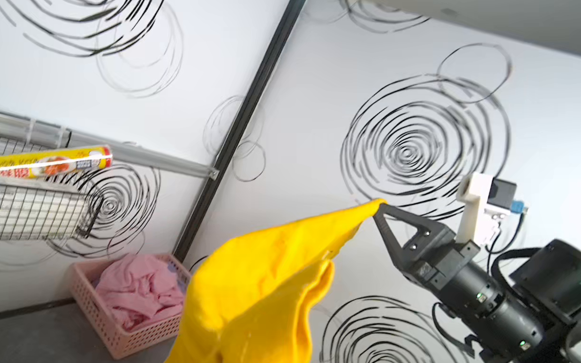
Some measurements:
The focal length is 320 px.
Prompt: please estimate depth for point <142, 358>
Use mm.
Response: around 657 mm

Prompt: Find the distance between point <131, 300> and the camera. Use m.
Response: around 0.672 m

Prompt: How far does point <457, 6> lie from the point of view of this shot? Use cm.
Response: around 74.2 cm

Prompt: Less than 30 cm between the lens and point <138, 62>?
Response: nope

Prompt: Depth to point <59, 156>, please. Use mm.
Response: around 459 mm

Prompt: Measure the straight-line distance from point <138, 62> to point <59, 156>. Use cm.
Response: around 24.8 cm

